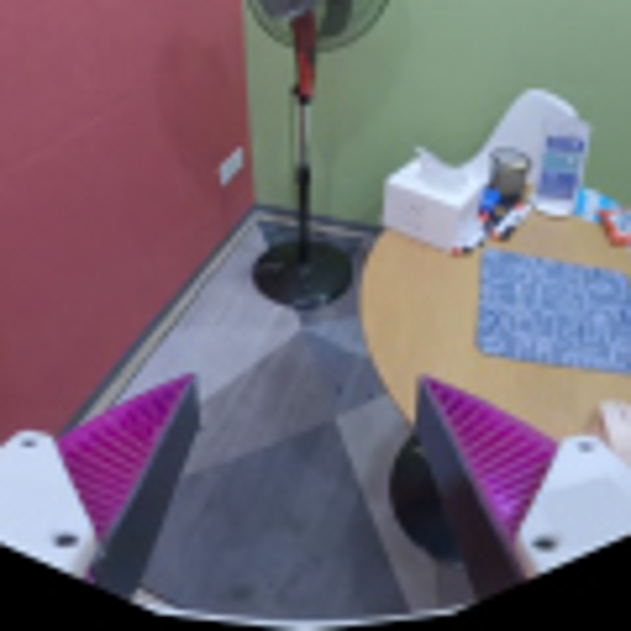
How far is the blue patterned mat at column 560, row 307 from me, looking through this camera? 671 millimetres
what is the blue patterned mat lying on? the mat is lying on the wooden table.
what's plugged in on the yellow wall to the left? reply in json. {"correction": "the wall on the left is red, not yellow", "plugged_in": "nothing that i can clearly see"}
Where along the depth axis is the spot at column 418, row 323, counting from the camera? 667 millimetres
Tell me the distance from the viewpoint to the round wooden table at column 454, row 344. 636 millimetres
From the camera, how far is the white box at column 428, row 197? 742 millimetres
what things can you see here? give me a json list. ["standing fan", "wooden table", "blue patterned mat", "white tissue box", "pen holder", "wall socket or switch plate", "gripper fingers"]
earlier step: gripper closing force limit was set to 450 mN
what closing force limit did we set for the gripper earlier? the gripper's closing force limit was set to 450 mN.
